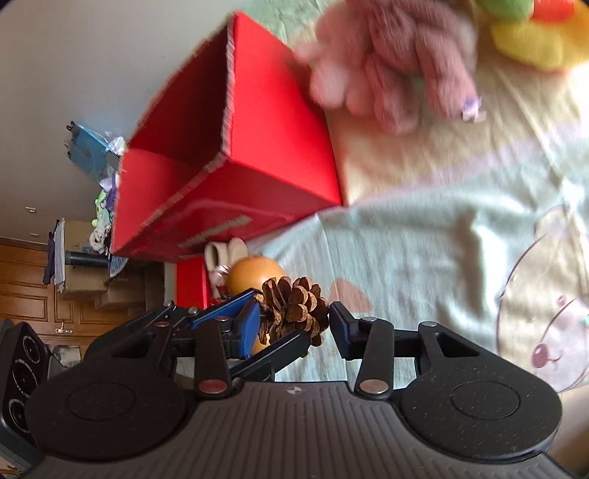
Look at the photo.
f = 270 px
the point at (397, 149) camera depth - 20.6 cm
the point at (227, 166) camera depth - 15.1 cm
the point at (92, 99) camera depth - 68.5 cm
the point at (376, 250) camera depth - 21.1 cm
